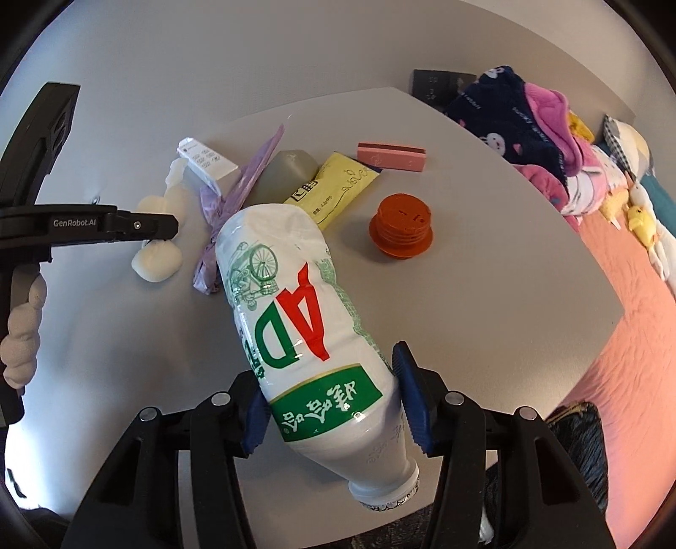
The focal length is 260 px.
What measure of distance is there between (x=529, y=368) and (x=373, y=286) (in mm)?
123

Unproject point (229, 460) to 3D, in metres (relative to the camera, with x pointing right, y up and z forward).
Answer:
(-0.028, -0.046, 0.052)

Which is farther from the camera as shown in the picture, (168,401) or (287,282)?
(168,401)

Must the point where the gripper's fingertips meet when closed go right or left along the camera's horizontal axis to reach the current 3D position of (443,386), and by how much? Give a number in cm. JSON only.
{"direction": "right", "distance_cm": 3.6}

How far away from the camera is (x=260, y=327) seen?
89 millimetres

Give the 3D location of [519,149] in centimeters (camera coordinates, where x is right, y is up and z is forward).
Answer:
(29.5, 22.1, 30.4)

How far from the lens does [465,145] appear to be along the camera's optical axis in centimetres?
25.4

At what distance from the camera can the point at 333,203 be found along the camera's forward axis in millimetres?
180

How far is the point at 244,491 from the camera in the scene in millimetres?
108

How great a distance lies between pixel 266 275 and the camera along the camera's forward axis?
9.4 cm

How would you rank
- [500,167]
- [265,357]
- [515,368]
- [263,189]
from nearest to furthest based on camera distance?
[265,357] < [515,368] < [263,189] < [500,167]

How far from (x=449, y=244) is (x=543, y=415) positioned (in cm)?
14.5

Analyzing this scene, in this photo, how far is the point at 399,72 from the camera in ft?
1.123

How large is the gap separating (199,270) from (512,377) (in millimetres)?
222

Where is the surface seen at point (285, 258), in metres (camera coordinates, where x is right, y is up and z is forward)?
(-0.020, 0.010, 0.098)

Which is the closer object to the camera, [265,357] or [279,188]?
[265,357]

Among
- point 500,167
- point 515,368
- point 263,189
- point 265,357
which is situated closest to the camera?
point 265,357

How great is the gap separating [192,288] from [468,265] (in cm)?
20.8

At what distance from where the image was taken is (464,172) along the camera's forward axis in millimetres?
227

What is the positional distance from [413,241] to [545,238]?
147 millimetres

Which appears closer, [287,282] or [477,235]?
[287,282]

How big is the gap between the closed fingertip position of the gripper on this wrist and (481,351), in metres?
0.089

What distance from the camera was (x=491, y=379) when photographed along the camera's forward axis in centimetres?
13.2

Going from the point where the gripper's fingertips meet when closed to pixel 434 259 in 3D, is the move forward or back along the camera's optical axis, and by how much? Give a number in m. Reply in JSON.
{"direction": "forward", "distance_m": 0.047}

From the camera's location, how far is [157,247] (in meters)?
0.151

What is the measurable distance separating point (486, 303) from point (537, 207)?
0.145 metres

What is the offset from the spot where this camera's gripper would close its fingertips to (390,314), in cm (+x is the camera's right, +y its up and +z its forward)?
(3.1, 1.8, 2.9)
